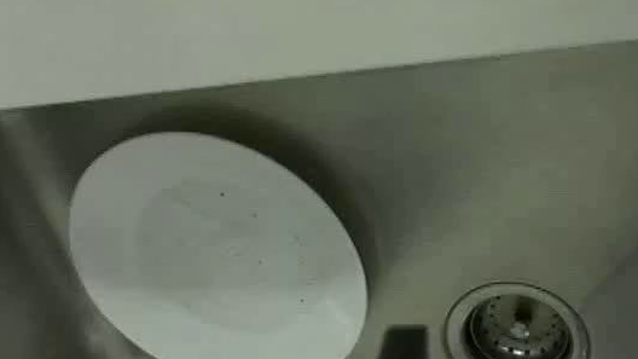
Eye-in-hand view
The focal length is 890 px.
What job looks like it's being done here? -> It may be dishwashing or clearing up, though the photo alone doesn't make the task certain.
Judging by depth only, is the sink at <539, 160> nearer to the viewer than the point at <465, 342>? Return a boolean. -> true
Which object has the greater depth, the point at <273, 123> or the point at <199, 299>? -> the point at <199, 299>
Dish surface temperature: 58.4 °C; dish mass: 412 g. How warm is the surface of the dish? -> The dish's surface temperature is 58.4 °C.
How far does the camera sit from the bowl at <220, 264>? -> 71cm
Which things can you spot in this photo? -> I can see a white plate with dark specks, a metal sink, a round drain, a pale surface along the top and a dark shape at the bottom edge.
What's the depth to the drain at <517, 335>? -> 67cm
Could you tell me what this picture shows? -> The picture looks down into a metal sink where a speckled white dish rests to the left of a round drain.
